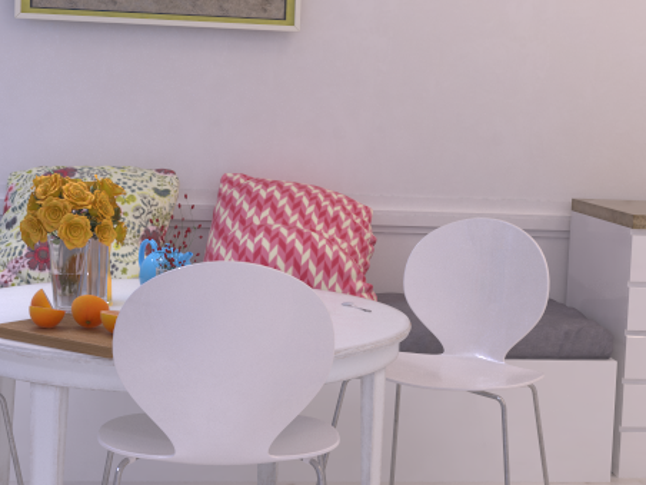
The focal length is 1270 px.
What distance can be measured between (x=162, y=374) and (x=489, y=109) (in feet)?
7.87

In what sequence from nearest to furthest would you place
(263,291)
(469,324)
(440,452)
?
(263,291), (469,324), (440,452)

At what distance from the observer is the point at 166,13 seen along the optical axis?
4358mm

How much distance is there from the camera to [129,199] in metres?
4.16

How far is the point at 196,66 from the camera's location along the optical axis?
4.45 metres

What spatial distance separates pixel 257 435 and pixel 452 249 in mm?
1284

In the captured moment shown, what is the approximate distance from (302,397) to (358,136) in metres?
2.11

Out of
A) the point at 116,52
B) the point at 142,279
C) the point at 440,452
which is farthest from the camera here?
the point at 116,52

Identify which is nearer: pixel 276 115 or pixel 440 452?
pixel 440 452

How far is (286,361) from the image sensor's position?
250cm

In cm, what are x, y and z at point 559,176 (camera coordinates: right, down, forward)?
(87, -24, 463)

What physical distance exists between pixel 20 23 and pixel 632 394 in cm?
240

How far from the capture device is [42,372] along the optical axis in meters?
2.64

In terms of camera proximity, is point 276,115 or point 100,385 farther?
point 276,115

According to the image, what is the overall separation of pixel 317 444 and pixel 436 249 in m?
1.13

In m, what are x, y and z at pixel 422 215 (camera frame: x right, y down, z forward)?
(0.36, -0.10, 4.57)

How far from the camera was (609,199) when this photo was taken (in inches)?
181

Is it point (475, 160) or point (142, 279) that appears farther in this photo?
point (475, 160)

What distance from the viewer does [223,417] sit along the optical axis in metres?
2.49

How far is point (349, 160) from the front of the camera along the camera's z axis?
4.54 metres

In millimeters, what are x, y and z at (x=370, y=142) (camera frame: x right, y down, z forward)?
(173, -360, 4544)

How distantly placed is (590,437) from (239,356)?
185cm

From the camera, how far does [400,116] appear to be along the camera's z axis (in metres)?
4.55
